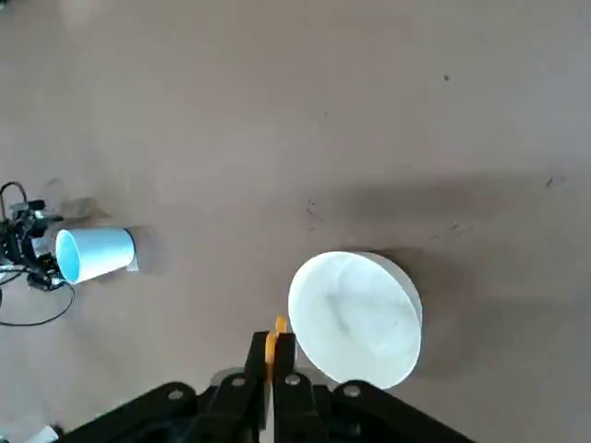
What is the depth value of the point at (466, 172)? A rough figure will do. ~27cm
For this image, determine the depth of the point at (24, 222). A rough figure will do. ~52cm
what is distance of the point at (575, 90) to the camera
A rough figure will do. ~22cm
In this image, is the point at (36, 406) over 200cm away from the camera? no
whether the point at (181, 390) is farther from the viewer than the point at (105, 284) no
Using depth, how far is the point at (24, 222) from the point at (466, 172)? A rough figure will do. ~59cm
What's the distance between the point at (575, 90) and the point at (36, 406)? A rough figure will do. ~129cm
